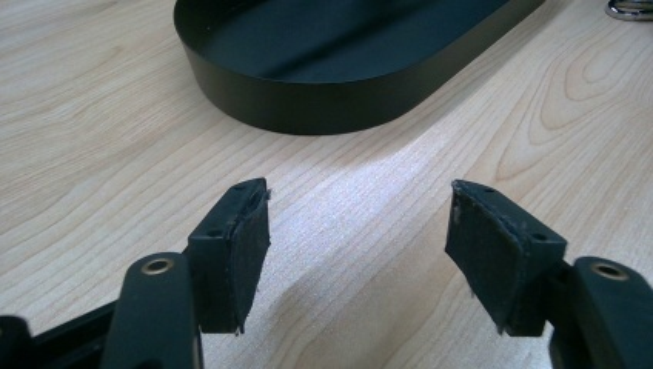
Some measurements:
How far back from the lens is the point at (x=465, y=332)? [m] 0.108 m
How distant is the point at (x=311, y=116) from the point at (x=197, y=71)? [m] 0.062 m
Can you tell how far the point at (x=402, y=251) is from the camera? [m] 0.126 m
When you look at this picture and think about how far things are from the camera, which would you say is nearer, the point at (x=311, y=116) or the point at (x=439, y=23)? the point at (x=311, y=116)
distance from the point at (x=465, y=332) to the point at (x=584, y=179)? [m] 0.091 m
Camera distance of the point at (x=375, y=216)? [m] 0.135 m
